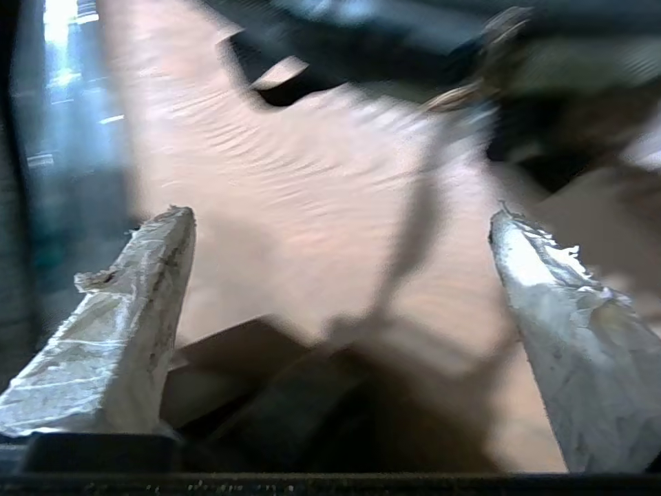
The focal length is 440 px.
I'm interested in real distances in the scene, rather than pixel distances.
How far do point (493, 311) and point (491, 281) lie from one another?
0.080 feet

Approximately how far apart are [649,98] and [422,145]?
0.437 feet

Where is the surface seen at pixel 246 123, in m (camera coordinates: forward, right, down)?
(0.425, -0.081, -0.120)

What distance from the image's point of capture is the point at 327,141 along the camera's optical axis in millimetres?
376

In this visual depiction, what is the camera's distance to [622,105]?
0.831ft

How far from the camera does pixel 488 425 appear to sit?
0.371 m

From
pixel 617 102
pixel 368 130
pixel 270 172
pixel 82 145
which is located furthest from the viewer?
pixel 82 145

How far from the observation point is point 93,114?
20.15 inches

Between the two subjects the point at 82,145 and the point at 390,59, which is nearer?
the point at 390,59

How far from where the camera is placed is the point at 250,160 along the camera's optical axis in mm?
437

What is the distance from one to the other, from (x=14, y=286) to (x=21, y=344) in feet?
0.312

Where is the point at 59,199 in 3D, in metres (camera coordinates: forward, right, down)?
(0.546, -0.345, -0.062)

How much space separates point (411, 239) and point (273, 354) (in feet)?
0.770

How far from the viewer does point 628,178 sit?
0.860 ft

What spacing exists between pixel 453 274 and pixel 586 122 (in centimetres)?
13.5

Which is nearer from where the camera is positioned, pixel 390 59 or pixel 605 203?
pixel 390 59

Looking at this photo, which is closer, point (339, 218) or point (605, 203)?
point (605, 203)

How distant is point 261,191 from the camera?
0.440 meters

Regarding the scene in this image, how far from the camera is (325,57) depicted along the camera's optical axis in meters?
0.187

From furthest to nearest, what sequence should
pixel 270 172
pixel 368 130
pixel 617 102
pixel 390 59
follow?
pixel 270 172 → pixel 368 130 → pixel 617 102 → pixel 390 59

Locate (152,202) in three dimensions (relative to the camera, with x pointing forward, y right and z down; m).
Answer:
(0.561, -0.230, -0.059)

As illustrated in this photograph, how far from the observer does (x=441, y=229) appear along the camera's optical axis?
340 mm

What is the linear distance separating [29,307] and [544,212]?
2.118 ft
